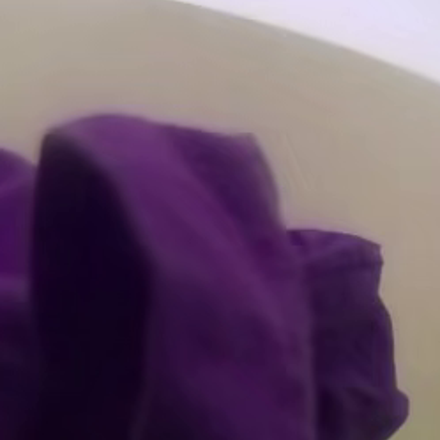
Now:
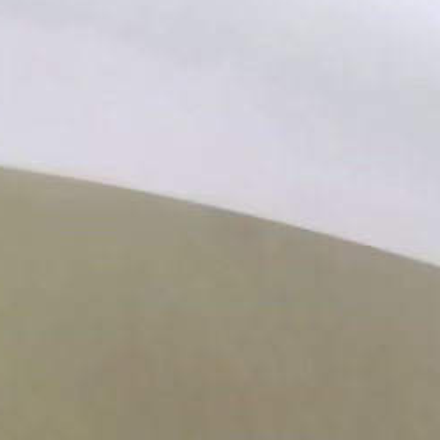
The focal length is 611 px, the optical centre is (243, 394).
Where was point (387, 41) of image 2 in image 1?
out of view
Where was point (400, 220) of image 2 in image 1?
[350, 18]
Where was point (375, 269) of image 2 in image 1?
[324, 61]
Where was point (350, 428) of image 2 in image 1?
[297, 220]
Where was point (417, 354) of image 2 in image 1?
[368, 149]
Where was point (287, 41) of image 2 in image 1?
out of view
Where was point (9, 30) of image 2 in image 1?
out of view
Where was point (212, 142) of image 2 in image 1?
out of view
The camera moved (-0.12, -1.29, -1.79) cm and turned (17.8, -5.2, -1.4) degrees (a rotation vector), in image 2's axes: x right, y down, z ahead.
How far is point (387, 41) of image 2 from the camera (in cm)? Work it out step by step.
In image 1: out of view, so can't triangulate
Depth ≈ 41.0 cm
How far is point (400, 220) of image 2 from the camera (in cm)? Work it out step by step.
In image 1: (350, 18)
Lens distortion: too large to triangulate
Depth ≈ 65.8 cm
